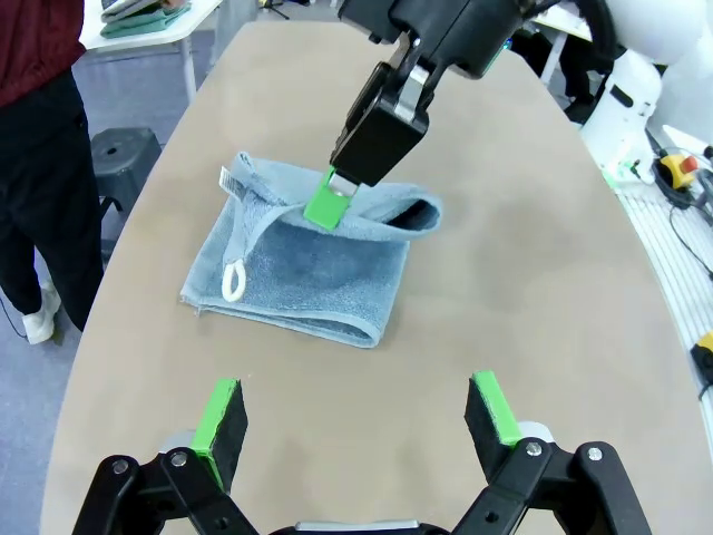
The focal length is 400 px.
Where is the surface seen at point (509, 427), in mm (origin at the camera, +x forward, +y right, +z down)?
(104, 44, 44)

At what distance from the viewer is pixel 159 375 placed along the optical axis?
0.911ft

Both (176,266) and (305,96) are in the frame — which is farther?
(305,96)

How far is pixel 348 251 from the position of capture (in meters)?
0.358

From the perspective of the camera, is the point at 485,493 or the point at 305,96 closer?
the point at 485,493

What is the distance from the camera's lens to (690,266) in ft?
2.051

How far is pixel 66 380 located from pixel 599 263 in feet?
4.781

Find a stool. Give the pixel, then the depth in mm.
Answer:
(125, 156), 1114 mm

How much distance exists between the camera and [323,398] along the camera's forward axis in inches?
11.15

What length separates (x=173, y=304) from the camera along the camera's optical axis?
315mm

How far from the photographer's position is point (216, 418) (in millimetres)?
108

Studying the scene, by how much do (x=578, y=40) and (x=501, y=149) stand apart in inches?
68.40

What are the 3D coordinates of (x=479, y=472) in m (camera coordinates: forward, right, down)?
(0.259, 0.090, 0.143)

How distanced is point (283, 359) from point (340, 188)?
0.466ft

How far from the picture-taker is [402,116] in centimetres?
17.5

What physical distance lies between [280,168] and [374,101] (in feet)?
0.861

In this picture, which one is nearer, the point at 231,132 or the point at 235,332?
the point at 235,332

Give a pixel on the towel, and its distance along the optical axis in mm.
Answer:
[301,269], 345 mm

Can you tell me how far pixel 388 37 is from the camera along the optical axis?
18.0 cm
